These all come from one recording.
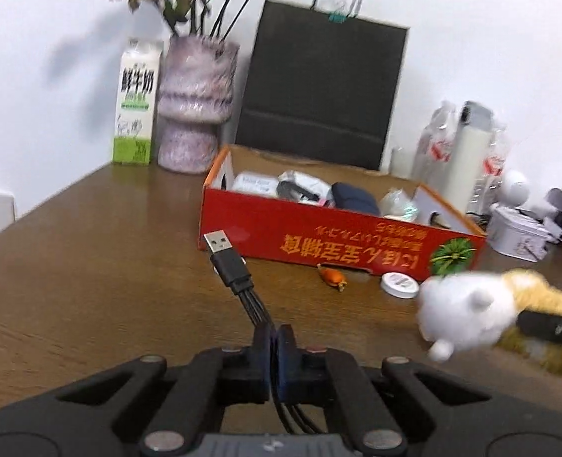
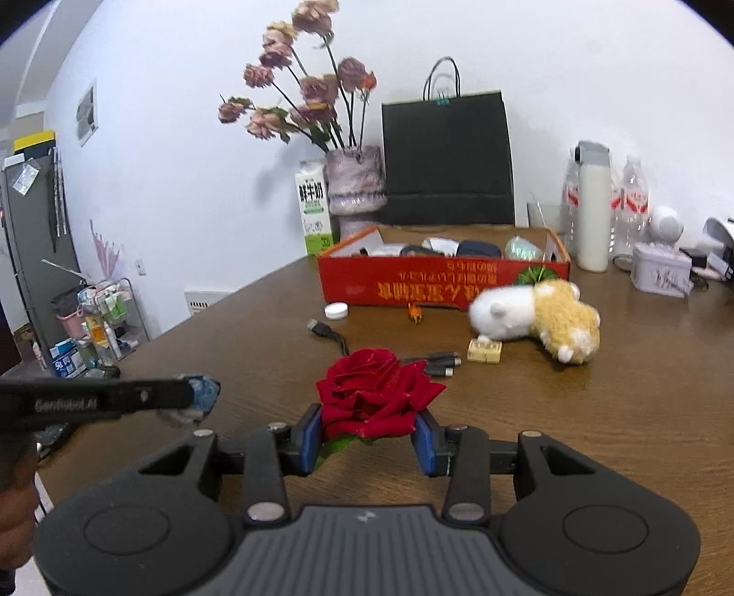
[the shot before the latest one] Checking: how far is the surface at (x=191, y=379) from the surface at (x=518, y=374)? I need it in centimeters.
Approximately 33 cm
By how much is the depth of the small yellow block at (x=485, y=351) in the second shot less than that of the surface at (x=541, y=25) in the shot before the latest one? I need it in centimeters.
29 cm
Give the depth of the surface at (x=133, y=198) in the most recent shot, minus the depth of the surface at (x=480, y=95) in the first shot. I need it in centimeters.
54 cm
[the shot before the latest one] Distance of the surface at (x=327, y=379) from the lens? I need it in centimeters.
Approximately 9 cm
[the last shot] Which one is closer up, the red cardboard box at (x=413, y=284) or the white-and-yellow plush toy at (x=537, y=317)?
The white-and-yellow plush toy
